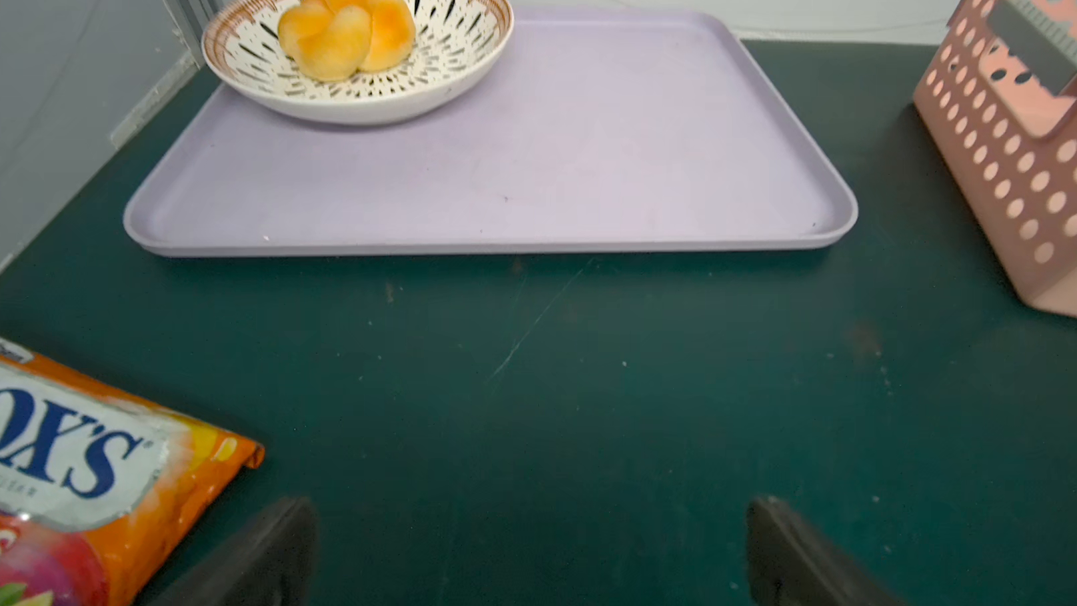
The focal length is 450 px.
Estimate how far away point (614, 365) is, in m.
0.188
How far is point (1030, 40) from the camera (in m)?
0.216
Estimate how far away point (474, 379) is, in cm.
18.4
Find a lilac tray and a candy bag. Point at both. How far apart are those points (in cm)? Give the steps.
Lilac tray: at (625, 139), depth ≈ 28.5 cm
Candy bag: at (56, 481), depth ≈ 13.8 cm
Offset in the image plane ≈ 24.9 cm
Depth offset = 28.5 − 13.8 = 14.7 cm
Distance = √(offset in the image plane² + depth offset²) = √(24.9² + 14.7²) = 28.9 cm
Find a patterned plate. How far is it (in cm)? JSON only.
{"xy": [461, 11], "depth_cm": 35.6}
